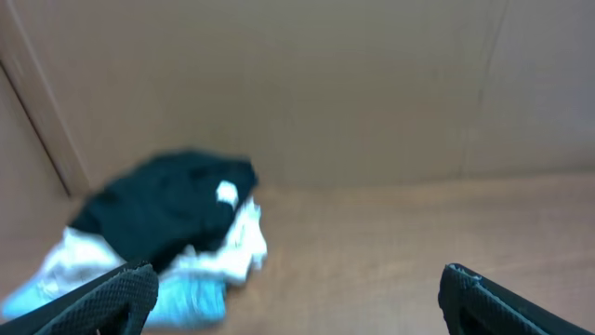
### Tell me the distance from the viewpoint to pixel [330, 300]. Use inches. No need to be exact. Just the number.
15

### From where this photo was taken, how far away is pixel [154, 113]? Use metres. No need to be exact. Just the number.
0.58

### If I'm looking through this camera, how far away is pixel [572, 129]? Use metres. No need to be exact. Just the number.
0.61

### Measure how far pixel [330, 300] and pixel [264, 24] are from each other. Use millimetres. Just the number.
436

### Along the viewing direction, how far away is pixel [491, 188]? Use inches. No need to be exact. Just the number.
24

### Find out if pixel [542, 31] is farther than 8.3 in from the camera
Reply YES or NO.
YES

